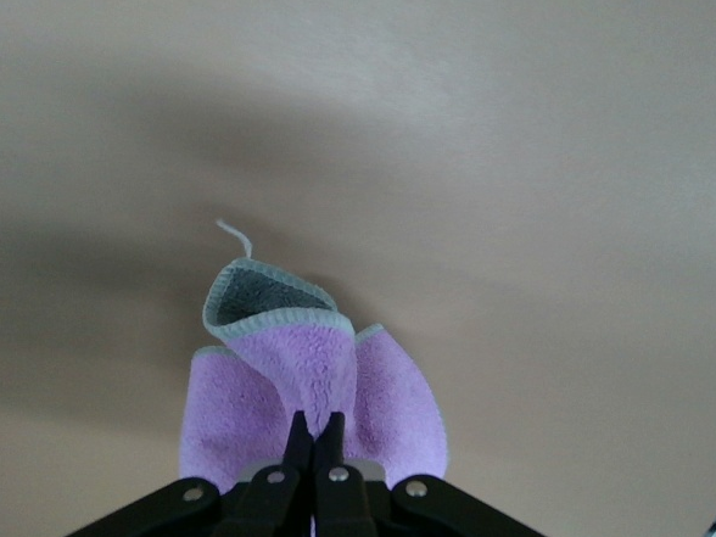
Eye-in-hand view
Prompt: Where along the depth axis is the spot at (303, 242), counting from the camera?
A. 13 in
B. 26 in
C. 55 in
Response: A

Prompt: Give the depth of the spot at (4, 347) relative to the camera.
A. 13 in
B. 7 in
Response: A

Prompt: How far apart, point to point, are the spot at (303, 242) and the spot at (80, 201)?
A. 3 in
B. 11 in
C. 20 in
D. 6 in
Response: D

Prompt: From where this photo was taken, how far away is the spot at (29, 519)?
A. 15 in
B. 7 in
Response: A

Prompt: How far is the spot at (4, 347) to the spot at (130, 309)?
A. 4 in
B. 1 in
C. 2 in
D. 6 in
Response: A

